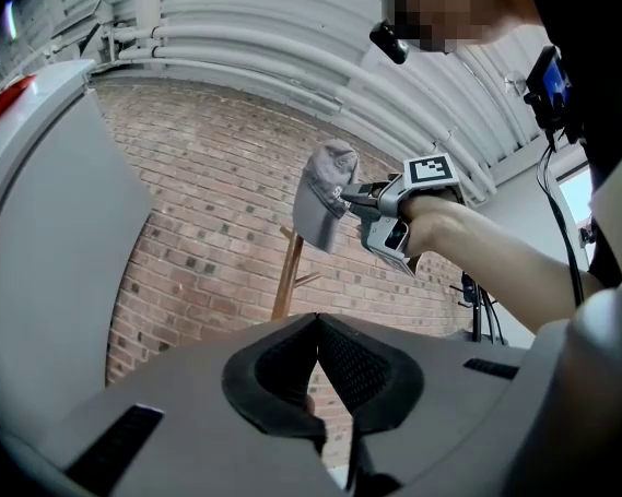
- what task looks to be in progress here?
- handling a cap at a wooden coat rack
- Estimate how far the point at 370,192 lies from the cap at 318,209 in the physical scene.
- 9.7 centimeters.
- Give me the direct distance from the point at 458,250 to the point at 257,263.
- 64.8 centimeters.
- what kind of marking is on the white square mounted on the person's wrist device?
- black and white fiducial tag pattern
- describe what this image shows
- A fisheye gripper-camera view of a person using a hand-held gripper on a gray cap at the top of a wooden rack, with a brick wall and white pipes behind.
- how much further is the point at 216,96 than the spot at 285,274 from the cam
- 44.2 centimeters.
